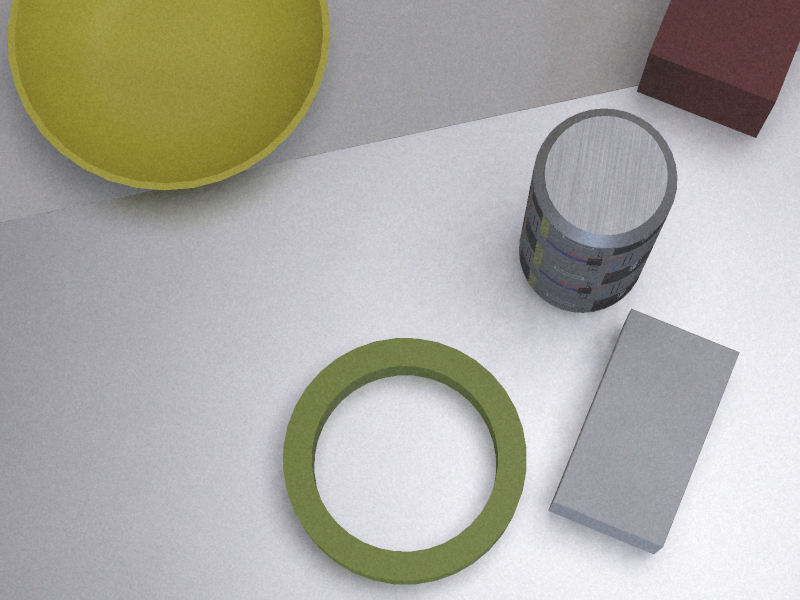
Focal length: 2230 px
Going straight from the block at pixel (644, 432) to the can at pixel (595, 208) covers 0.122 meters.
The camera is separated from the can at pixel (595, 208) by 0.813 meters.
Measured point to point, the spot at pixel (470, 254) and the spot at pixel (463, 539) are 0.125 meters apart.
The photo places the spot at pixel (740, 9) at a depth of 0.909 meters.
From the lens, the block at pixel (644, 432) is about 0.895 meters away.
